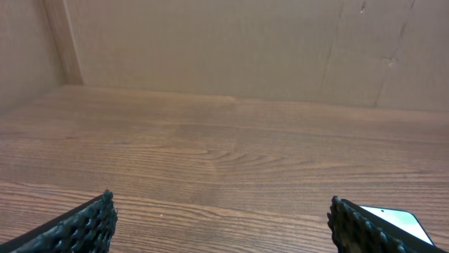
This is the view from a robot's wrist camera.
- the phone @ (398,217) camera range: 28.2cm
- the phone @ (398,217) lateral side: right
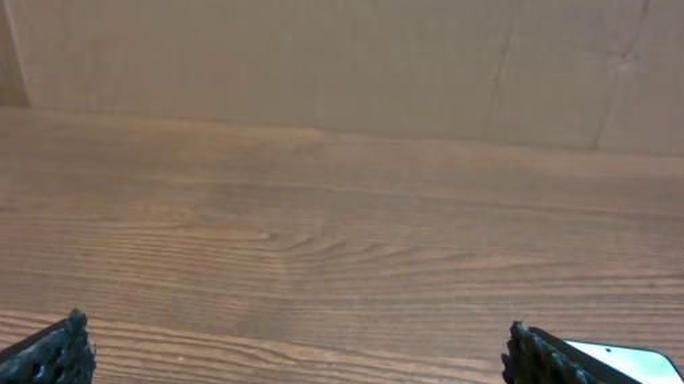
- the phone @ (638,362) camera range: 28.2cm
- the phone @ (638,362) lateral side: right
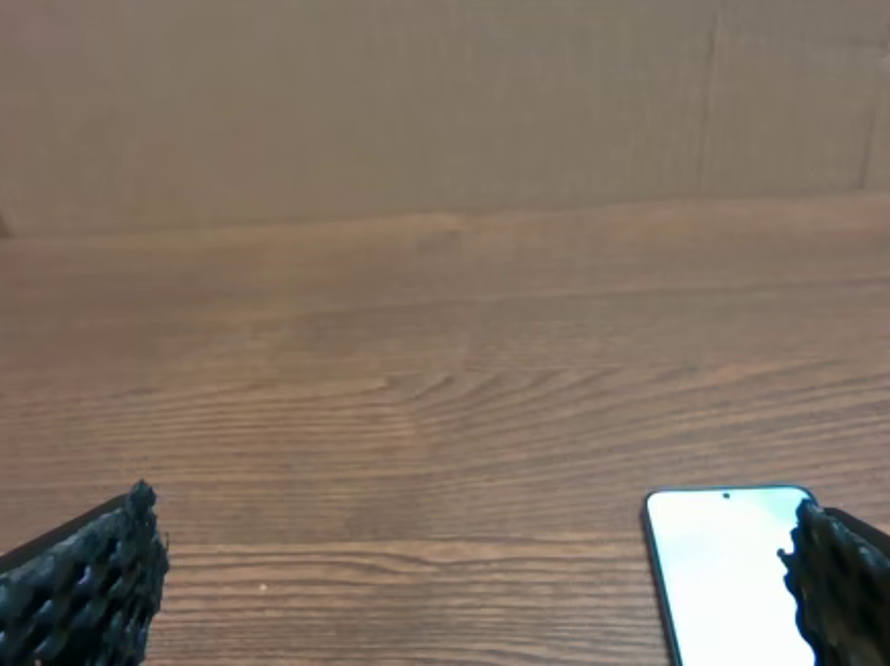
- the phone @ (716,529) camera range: 29.5cm
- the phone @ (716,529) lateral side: right
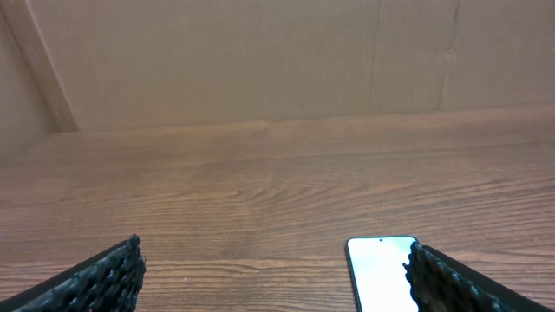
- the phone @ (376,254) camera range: 29.5cm
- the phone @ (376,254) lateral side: right
